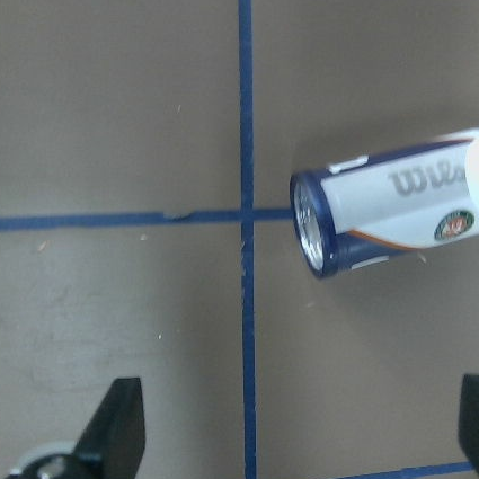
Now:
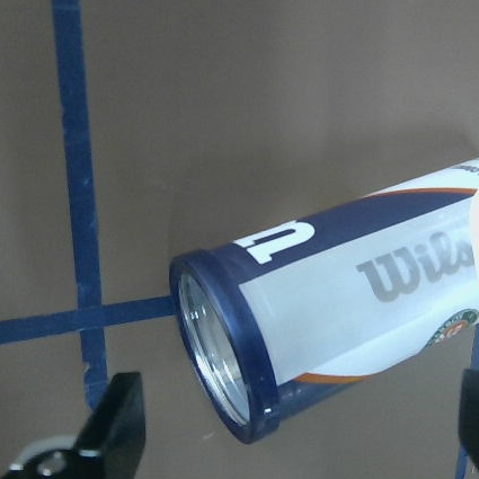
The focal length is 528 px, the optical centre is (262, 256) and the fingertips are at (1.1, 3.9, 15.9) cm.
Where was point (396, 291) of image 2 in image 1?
[410, 191]
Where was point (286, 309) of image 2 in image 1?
[345, 196]
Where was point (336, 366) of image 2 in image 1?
[371, 230]
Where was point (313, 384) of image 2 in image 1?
[359, 241]
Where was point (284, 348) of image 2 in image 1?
[341, 216]
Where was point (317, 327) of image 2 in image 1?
[360, 205]
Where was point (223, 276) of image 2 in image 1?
[314, 180]
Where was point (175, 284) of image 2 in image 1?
[292, 196]
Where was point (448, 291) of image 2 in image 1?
[446, 195]
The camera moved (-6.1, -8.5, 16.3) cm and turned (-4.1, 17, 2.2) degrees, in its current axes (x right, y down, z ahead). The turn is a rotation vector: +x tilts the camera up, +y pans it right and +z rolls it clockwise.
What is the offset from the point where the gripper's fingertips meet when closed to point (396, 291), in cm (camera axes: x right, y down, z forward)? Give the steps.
Match in image 1: (410, 191)
Lens distortion: small
Corrected for the turn = (410, 191) rotated by (4.1, -17, -2.2) degrees = (247, 153)
Parallax in x = 247 - 396 = -149 px
Pixels from centre = 247 - 262 = -15 px
Depth = (focal length * move right - pixels from centre * move ahead) / parallax = (528 * (-6.1) - (-15) * 16.3) / (-149) = (-3220.8 - (-244.5)) / (-149) = -2976.3 / (-149) = 20.0 cm
Right of the camera = (x - centre x) * depth / focal length = (396 - 262) * 20.0 / 528 = 5.1 cm
Down from the camera = (y - centre y) * depth / focal length = (291 - 256) * 20.0 / 528 = 1.3 cm
From the fingertips = (right, down, depth) - fingertips = (5.1, 1.3, 20.0) - (1.1, 3.9, 15.9) = (4.0, -2.6, 4.1) cm
Between the fingers? no
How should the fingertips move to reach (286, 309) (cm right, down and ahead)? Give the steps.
Match in image 1: (345, 196)
Lens distortion: small
Corrected for the turn = (345, 196) rotated by (4.1, -17, -2.2) degrees = (184, 157)
Parallax in y = 157 - 309 = -152 px
Pixels from centre = 157 - 256 = -99 px
Depth = (focal length * move down - pixels from centre * move ahead) / parallax = (528 * (-8.5) - (-99) * 16.3) / (-152) = (-4488 - (-1613.7)) / (-152) = -2874.3 / (-152) = 18.9 cm
Right of the camera = (x - centre x) * depth / focal length = (286 - 262) * 18.9 / 528 = 0.9 cm
Down from the camera = (y - centre y) * depth / focal length = (309 - 256) * 18.9 / 528 = 1.9 cm
From the fingertips = (right, down, depth) - fingertips = (0.9, 1.9, 18.9) - (1.1, 3.9, 15.9) = (-0.2, -2.0, 3.0) cm
Between the fingers? no
